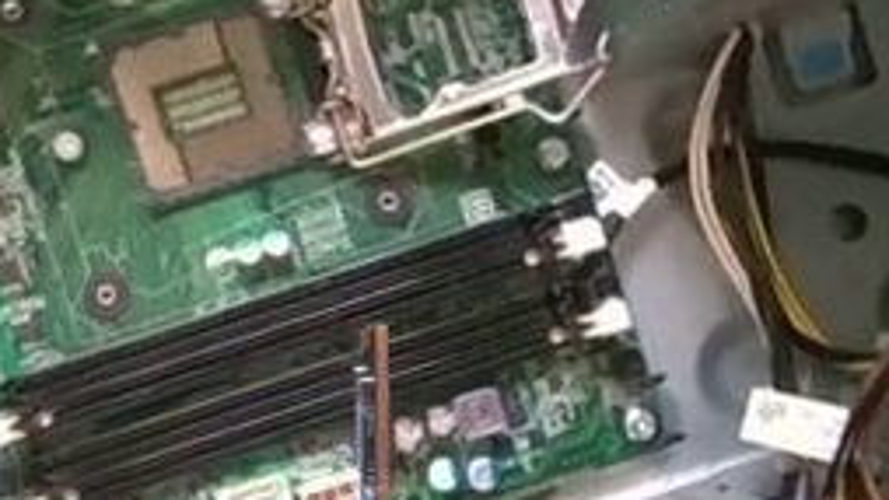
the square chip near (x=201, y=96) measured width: 0.040 m
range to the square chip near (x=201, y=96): 0.348 m
